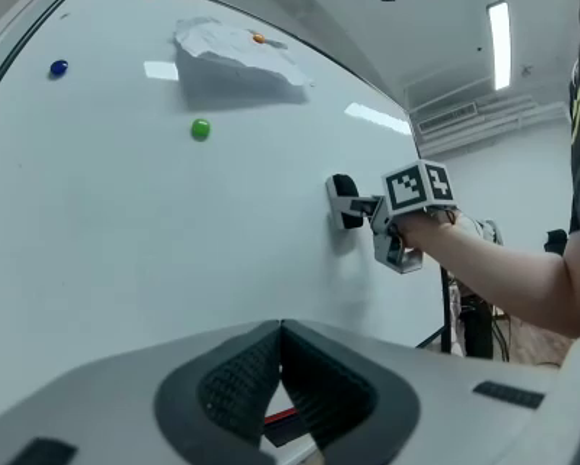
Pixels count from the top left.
**What depth would a depth sensor at the camera report for the spot at pixel (453, 265)? Measure in centimetres. Digits only.**
27.8

**Check whether the camera can see a whiteboard.**
Yes

**I'd like the distance from the camera to the green magnet. Measure in centimetres. Digits only. Don't guess: give N/A if it isn't shown.**
29.5

**Locate the eraser with one point. Don't guess: give N/A if it isn't shown.**
(344, 184)

